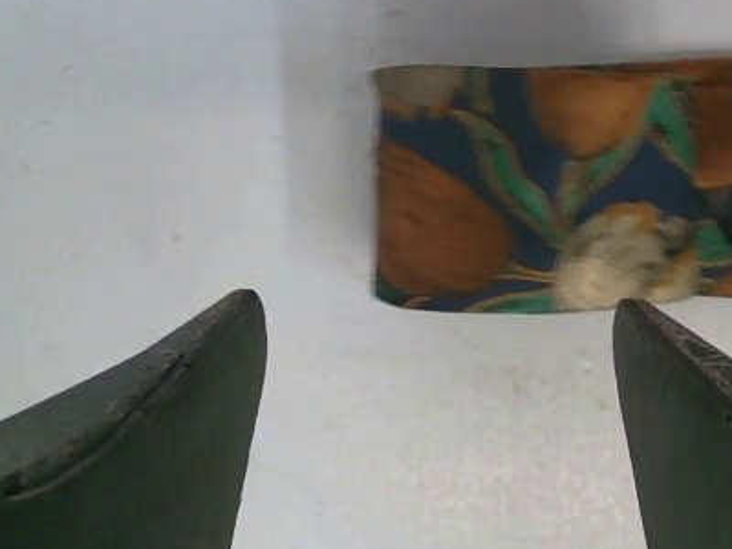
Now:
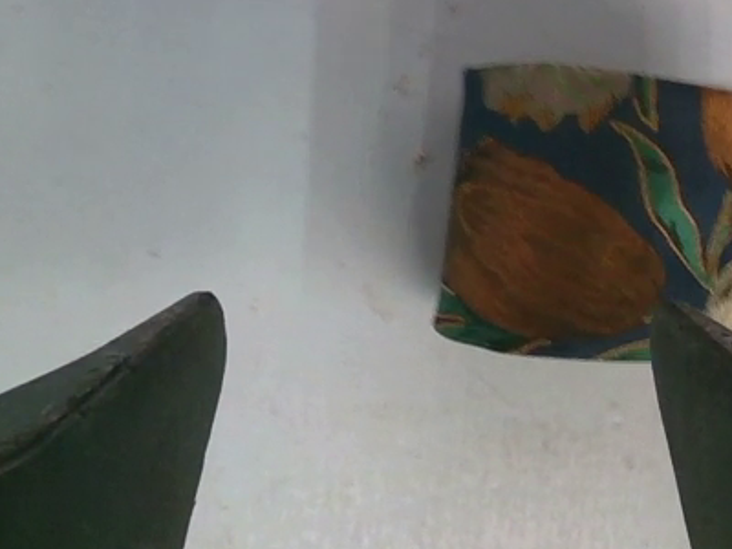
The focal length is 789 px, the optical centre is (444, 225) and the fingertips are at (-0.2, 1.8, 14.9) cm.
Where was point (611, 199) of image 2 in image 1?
[460, 176]
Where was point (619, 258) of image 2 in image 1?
[469, 226]
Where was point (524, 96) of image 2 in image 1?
[396, 92]
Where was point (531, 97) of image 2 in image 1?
[400, 93]
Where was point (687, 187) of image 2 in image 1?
[528, 160]
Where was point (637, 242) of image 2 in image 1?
[485, 211]
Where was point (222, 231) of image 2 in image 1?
[225, 217]
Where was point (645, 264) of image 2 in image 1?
[492, 230]
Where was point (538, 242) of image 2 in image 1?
[413, 216]
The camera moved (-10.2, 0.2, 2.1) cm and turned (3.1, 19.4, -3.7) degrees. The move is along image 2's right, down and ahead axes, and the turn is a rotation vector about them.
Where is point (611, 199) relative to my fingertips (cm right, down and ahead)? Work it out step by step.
Same point in image 1: (460, 176)
Lens distortion: small
Corrected for the turn = (460, 176) rotated by (-3.1, -19.4, 3.7) degrees = (186, 210)
Shift in x = 186 − 611 = -425 px
Pixels from centre = 186 − 444 = -258 px
Depth = (focal length × move right − pixels from centre × move ahead) / shift = (789 × (-10.2) − (-258) × 2.1) / (-425) = (-8047.8 − (-541.8)) / (-425) = -7506 / (-425) = 17.7 cm
Right of the camera = (x − centre x) × depth / focal length = (611 − 444) × 17.7 / 789 = 3.7 cm
Down from the camera = (y − centre y) × depth / focal length = (199 − 225) × 17.7 / 789 = -0.6 cm
From the fingertips = (right, down, depth) − fingertips = (3.7, -0.6, 17.7) − (-0.2, 1.8, 14.9) = (3.9, -2.4, 2.8) cm
If I closed now, would that point be between the fingertips? no
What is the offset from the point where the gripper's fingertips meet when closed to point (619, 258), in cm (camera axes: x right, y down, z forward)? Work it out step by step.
Same point in image 1: (469, 226)
Lens distortion: small
Corrected for the turn = (469, 226) rotated by (-3.1, -19.4, 3.7) degrees = (192, 263)
Shift in x = 192 − 619 = -427 px
Pixels from centre = 192 − 444 = -252 px
Depth = (focal length × move right − pixels from centre × move ahead) / shift = (789 × (-10.2) − (-252) × 2.1) / (-427) = (-8047.8 − (-529.2)) / (-427) = -7518.6 / (-427) = 17.6 cm
Right of the camera = (x − centre x) × depth / focal length = (619 − 444) × 17.6 / 789 = 3.9 cm
Down from the camera = (y − centre y) × depth / focal length = (258 − 225) × 17.6 / 789 = 0.7 cm
From the fingertips = (right, down, depth) − fingertips = (3.9, 0.7, 17.6) − (-0.2, 1.8, 14.9) = (4.1, -1.1, 2.7) cm
If I closed now, would that point be between the fingertips? no
